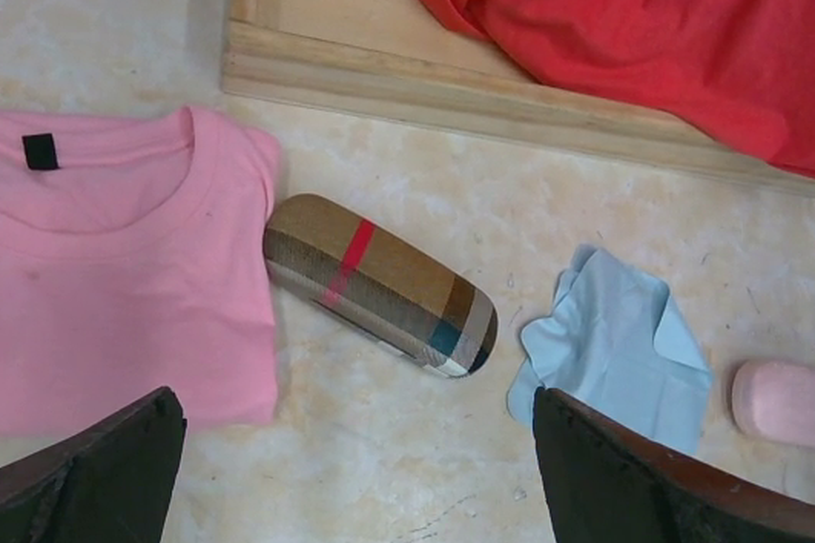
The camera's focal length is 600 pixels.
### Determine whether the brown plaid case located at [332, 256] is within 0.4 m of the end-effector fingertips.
Yes.

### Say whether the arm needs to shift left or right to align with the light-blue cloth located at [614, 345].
Right.

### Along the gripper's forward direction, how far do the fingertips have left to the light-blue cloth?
0.185 m.

